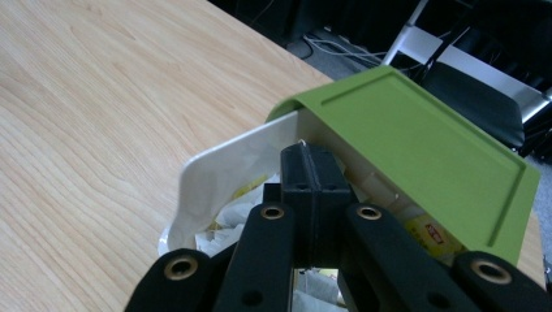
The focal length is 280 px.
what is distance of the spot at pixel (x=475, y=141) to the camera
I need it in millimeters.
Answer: Approx. 201 millimeters.
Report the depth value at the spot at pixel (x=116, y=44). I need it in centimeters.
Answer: Approx. 36.8 centimeters.
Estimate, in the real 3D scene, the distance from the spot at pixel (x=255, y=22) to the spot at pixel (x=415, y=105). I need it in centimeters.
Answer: Approx. 141.7 centimeters.
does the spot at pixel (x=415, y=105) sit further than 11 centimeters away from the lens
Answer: Yep.
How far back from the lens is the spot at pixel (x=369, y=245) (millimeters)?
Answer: Approx. 62 millimeters.
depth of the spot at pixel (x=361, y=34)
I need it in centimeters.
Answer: Approx. 192.9 centimeters.
